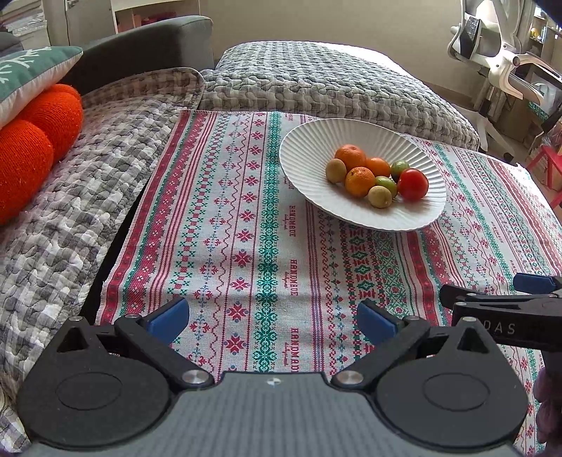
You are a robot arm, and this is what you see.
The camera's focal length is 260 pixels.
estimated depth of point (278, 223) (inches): 11.0
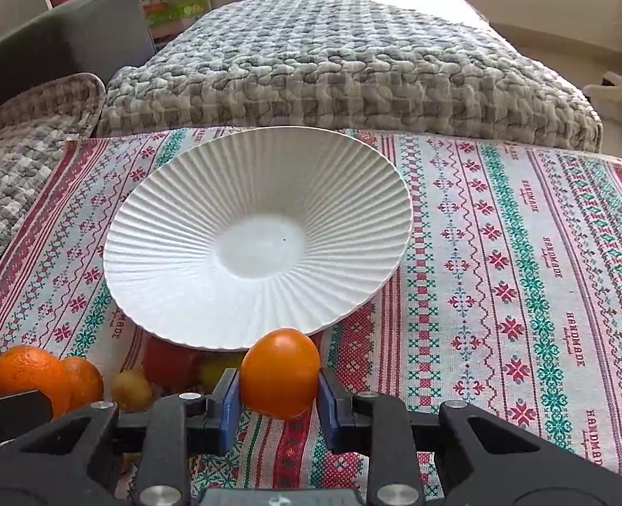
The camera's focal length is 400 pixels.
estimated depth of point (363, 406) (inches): 3.9
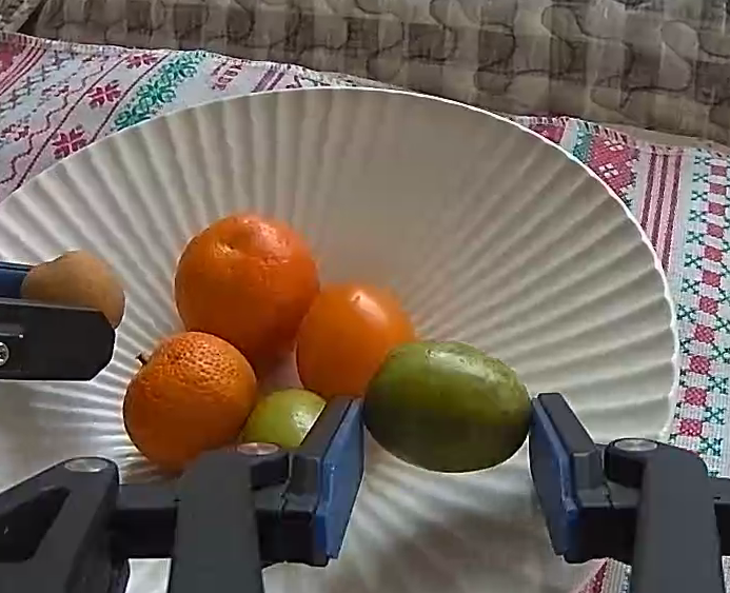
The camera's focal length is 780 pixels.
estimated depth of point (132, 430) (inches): 7.7
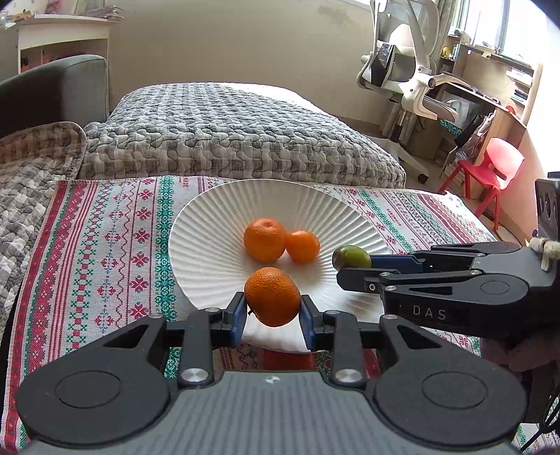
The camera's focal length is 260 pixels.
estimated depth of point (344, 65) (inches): 64.3
